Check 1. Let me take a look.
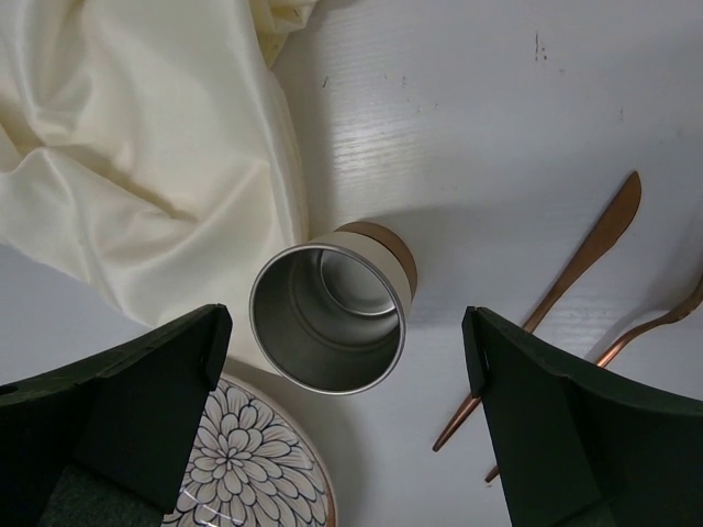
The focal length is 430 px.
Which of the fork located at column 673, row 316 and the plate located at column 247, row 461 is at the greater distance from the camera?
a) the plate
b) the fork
a)
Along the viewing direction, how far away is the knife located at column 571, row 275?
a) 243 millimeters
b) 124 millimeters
a)
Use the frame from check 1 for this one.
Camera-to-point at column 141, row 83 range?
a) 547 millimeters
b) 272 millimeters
b)
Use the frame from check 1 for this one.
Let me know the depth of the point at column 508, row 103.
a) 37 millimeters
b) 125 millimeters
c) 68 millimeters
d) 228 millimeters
d)
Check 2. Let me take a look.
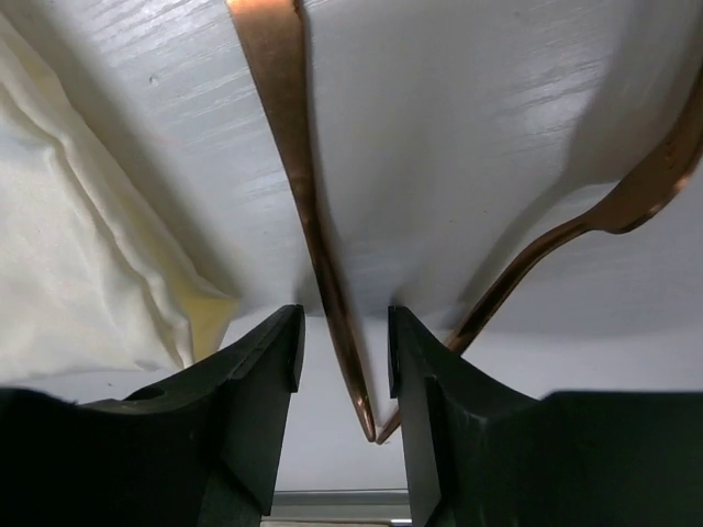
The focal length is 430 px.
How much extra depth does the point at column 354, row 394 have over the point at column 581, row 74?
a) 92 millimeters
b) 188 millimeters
a)
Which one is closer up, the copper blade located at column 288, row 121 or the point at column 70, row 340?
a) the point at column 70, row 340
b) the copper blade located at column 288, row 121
b)
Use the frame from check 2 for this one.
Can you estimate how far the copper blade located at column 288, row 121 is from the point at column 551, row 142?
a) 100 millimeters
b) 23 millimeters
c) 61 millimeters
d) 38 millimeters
c)
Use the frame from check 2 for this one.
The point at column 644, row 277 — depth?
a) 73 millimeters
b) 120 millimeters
b)
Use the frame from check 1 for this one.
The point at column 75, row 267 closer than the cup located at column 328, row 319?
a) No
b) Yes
a)
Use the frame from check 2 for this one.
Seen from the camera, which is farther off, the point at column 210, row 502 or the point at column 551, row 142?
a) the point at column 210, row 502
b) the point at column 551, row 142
b)
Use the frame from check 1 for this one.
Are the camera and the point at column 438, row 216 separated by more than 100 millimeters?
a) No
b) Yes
b)
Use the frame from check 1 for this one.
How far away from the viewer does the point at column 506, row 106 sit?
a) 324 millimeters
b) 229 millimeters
b)
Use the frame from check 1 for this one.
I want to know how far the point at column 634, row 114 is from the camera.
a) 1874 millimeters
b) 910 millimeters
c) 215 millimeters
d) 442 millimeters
c)
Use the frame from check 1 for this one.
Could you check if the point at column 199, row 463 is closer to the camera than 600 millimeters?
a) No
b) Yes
b)
